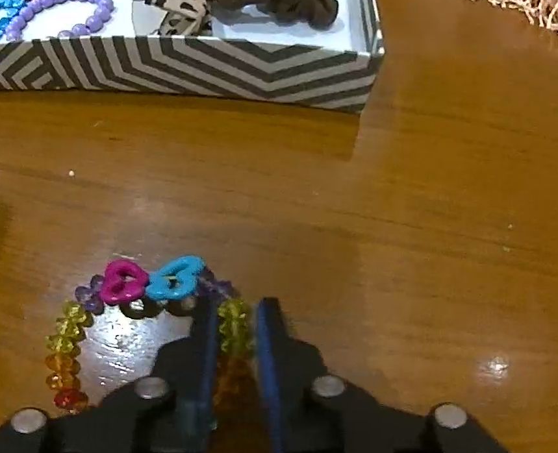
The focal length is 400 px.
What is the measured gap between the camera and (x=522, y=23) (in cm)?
23.0

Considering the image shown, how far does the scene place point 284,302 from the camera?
0.439ft

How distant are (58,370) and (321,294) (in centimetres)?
9.5

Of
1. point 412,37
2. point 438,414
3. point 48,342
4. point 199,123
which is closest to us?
point 438,414

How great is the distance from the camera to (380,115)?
0.173 metres

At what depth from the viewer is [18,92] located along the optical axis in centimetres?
16.8

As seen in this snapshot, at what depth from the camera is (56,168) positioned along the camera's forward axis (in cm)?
15.0

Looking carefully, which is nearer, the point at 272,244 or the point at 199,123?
the point at 272,244

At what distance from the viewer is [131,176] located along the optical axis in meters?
0.151

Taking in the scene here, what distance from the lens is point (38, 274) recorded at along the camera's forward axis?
13.0 centimetres

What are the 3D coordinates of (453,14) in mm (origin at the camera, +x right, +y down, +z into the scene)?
(121, -138, 221)

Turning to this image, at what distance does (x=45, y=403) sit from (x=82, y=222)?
7.1cm

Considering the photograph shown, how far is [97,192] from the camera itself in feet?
0.482

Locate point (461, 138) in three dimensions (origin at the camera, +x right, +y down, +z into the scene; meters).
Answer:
(0.087, -0.040, 0.172)

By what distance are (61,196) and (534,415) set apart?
0.210m

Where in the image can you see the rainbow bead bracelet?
[145, 322]

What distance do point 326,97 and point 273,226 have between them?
6.1 centimetres

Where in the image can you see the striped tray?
[132,69]

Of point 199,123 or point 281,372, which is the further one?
point 199,123

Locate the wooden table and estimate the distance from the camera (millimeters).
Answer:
[443,219], 152 millimeters
